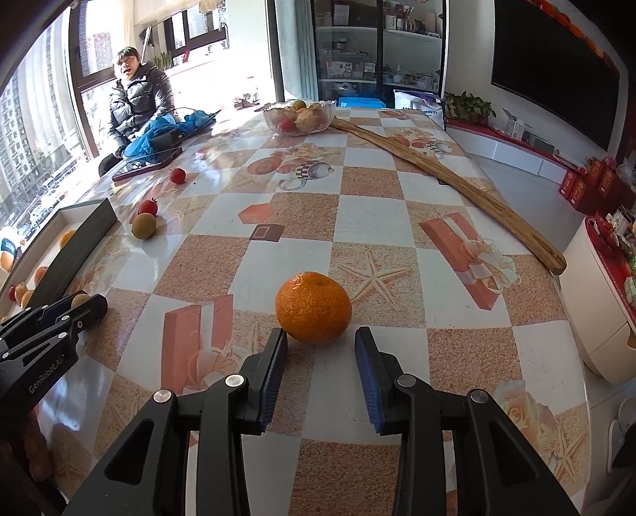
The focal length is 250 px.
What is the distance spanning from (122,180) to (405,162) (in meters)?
0.490

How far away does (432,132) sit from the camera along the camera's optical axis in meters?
0.349

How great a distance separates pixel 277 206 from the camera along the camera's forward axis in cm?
21.1

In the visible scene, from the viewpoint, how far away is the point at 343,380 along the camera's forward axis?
113 millimetres

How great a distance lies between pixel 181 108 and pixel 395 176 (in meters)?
1.567

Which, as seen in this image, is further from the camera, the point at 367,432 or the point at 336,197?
the point at 336,197

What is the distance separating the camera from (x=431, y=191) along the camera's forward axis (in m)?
0.222

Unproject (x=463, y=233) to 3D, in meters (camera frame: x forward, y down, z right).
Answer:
(0.180, -0.032, 0.120)

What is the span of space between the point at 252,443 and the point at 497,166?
2222 millimetres

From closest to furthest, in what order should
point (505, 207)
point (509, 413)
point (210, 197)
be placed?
point (509, 413) → point (505, 207) → point (210, 197)

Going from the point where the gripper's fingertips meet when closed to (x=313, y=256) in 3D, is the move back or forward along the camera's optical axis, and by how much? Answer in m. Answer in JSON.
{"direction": "forward", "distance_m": 0.040}

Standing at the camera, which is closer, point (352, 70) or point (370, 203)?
point (370, 203)

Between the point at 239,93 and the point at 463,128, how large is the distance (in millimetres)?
1522

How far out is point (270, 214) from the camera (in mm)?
204

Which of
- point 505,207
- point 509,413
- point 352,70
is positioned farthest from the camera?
point 352,70

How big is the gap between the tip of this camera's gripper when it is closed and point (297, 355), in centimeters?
1.6

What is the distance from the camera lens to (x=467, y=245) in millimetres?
170

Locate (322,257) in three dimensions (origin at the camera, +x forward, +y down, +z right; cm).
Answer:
(16.8, -0.9, 0.1)

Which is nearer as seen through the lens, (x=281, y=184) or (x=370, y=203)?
(x=370, y=203)

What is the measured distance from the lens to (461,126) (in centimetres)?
135.4

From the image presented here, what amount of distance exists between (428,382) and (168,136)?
0.557 metres

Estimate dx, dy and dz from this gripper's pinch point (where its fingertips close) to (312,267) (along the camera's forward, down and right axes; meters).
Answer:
(0.033, -0.039, -0.006)

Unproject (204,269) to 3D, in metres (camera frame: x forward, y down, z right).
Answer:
(0.165, -0.001, -0.085)

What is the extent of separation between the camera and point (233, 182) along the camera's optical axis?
0.249 metres

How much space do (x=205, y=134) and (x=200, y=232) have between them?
0.377 m

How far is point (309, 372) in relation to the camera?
0.382ft

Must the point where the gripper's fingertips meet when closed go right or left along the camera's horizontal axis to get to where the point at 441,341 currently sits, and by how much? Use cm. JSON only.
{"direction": "right", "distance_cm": 6.7}
